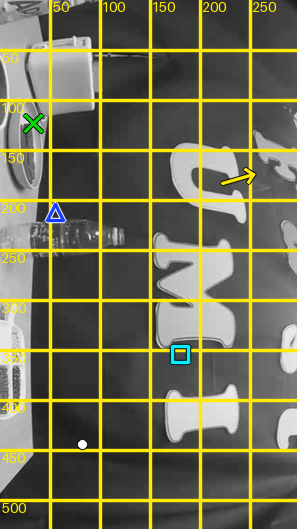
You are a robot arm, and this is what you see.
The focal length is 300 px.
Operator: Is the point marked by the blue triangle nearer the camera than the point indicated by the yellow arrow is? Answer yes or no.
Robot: yes
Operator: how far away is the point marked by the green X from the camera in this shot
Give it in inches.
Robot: Maybe 24.3 inches.
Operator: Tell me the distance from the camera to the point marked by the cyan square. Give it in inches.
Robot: Looks like 33.6 inches.
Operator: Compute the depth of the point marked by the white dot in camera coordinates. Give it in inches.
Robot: Its depth is about 27.8 inches.
